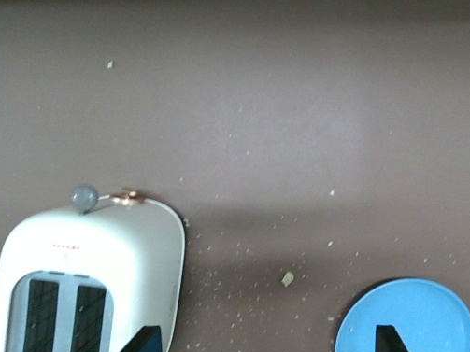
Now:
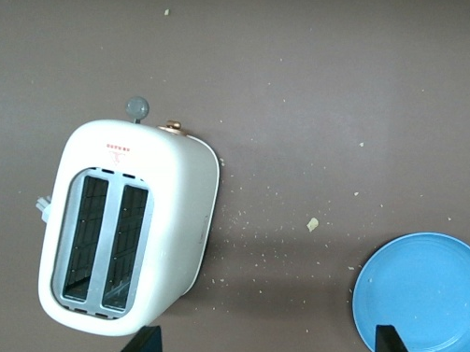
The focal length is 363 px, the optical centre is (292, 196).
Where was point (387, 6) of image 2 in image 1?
[347, 47]
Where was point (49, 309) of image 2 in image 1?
out of view
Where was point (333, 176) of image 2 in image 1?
[305, 227]
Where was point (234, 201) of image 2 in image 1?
[202, 262]
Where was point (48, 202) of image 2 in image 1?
out of view
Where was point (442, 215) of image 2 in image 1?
[418, 256]
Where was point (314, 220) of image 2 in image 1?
[289, 274]
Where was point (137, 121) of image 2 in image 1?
[86, 212]
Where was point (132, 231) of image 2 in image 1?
[92, 327]
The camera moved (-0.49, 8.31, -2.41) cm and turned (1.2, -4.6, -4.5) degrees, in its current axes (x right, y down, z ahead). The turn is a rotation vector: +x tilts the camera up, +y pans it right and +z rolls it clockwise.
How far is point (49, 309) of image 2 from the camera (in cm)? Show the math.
Same point in image 1: out of view, so can't triangulate
Depth ~ 36.2 cm
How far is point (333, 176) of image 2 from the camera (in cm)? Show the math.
Same point in image 1: (305, 227)
Lens distortion: small
Without the rotation = (305, 227) rotated by (-1.2, 4.6, 4.5) degrees = (332, 237)
Disparity in y = 237 - 176 = 61 px
Pixels from centre = 237 - 196 = 41 px
Depth = (focal length * move down - pixels from centre * move ahead) / disparity = (363 * 8.31 - 41 * (-2.41)) / 61 = (3016.53 - (-98.81)) / 61 = 3115.34 / 61 = 51.1 cm
